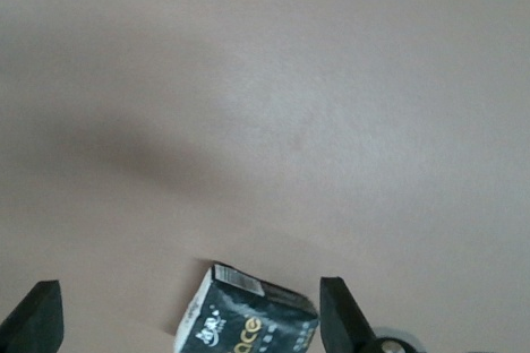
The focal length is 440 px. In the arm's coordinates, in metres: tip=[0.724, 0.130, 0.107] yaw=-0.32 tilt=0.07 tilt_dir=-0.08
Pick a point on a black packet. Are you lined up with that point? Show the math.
Black packet: at (246, 326)
Going straight down, the gripper lands at: (189, 208)
Offset right in the image ≈ 0.031 m
Offset up in the image ≈ -0.064 m
Image right, in the arm's axes = (cos(yaw), sin(yaw)) = (cos(-0.32), sin(-0.32)) = (0.949, -0.315)
Image up, in the arm's axes = (-sin(yaw), cos(yaw)) = (0.315, 0.949)
Move = offset right × image right + offset up × image up = 0.031 × (0.949, -0.315) + (-0.064) × (0.315, 0.949) = (0.009, -0.071) m
Goal = tip + move = (0.724, 0.130) + (0.009, -0.071) = (0.733, 0.059) m
Distance to move = √(0.009² + (-0.071)²) = 0.072 m
Lined up (within 0.02 m)? 0.072 ≥ 0.02, so no
